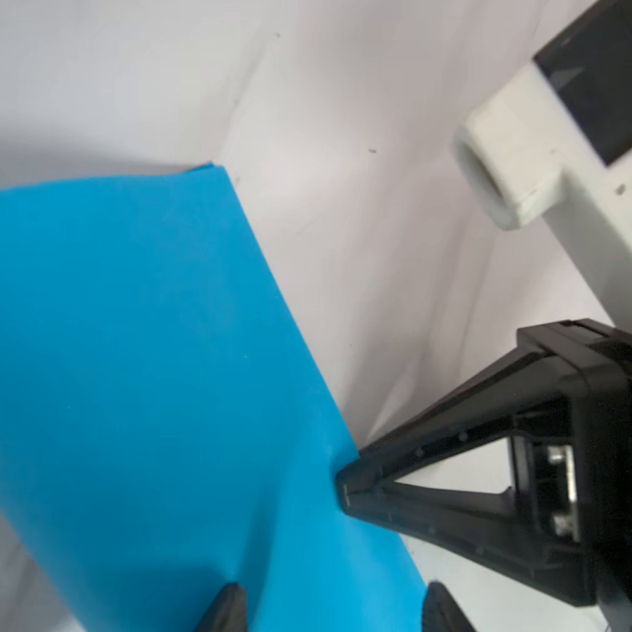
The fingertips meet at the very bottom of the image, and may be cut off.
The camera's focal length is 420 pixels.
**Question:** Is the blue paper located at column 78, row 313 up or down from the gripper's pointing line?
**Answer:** up

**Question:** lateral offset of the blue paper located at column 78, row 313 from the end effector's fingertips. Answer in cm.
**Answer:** 5.8 centimetres to the left

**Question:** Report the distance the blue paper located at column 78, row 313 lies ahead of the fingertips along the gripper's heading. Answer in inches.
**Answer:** 1.2 inches

